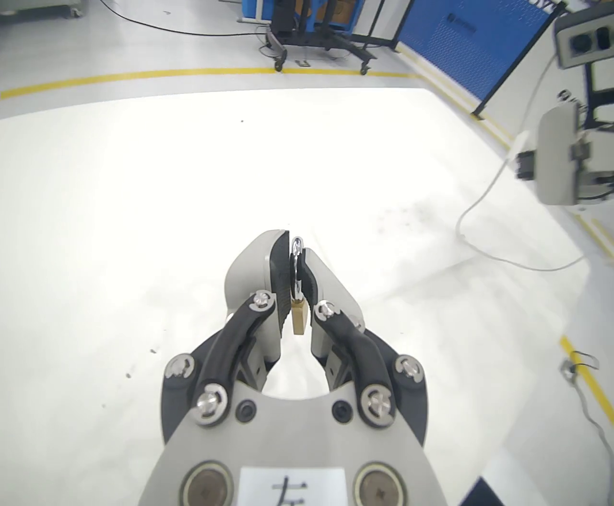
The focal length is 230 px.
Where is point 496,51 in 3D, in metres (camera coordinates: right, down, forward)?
(2.034, -2.069, 2.078)

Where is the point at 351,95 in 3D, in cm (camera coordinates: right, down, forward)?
(11.1, -32.5, 46.2)

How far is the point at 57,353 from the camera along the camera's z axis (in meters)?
0.165

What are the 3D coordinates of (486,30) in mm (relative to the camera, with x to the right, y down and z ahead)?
(1932, -2287, 2059)

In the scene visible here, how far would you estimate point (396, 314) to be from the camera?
10.16 inches

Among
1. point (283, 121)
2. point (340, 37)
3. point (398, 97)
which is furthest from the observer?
point (340, 37)

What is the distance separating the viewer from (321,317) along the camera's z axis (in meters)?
0.090

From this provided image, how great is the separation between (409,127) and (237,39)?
246.5cm

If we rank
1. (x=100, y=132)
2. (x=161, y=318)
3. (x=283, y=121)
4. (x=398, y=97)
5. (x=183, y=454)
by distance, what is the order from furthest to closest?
(x=398, y=97) → (x=283, y=121) → (x=100, y=132) → (x=161, y=318) → (x=183, y=454)

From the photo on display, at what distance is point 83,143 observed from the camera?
0.252 m

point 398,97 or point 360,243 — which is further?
point 398,97

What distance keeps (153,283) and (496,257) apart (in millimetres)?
471

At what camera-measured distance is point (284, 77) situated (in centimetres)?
187.2

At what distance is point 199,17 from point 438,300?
3.219m

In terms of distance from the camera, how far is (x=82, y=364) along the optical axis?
16.7 centimetres

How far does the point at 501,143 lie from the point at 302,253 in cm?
338.9

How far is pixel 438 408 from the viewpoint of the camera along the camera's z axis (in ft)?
0.731

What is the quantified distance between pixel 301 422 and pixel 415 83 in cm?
351.3

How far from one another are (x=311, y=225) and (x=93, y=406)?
0.257 metres

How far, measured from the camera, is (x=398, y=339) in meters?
0.245

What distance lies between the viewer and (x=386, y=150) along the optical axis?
0.398 m

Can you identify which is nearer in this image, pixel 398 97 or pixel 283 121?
pixel 283 121

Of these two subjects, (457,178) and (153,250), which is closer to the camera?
(153,250)
